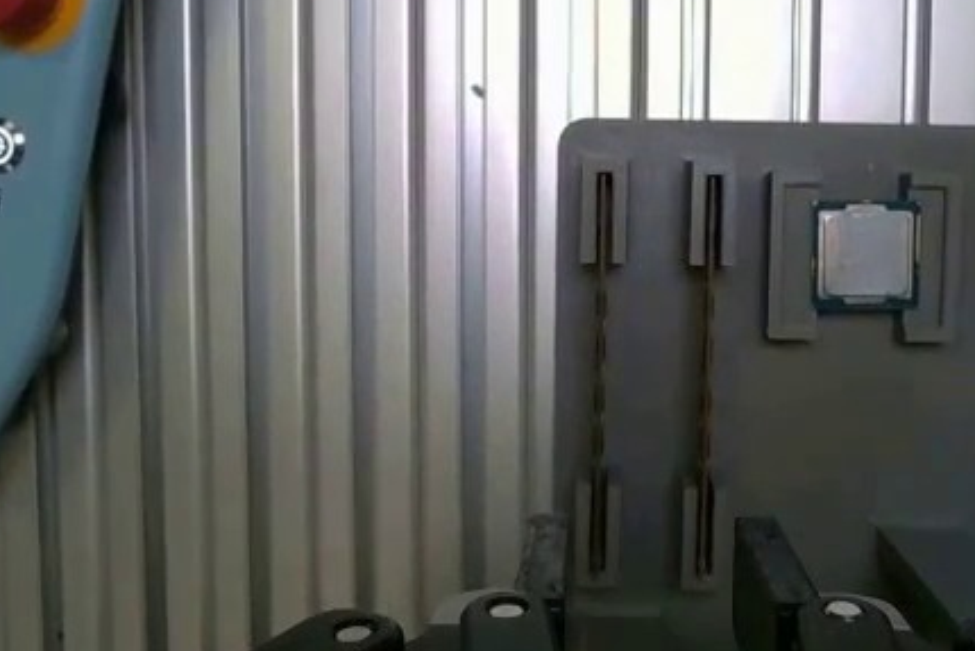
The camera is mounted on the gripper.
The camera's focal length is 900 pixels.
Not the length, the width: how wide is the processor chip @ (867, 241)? 3.5 cm
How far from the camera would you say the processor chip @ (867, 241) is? 30.3 cm
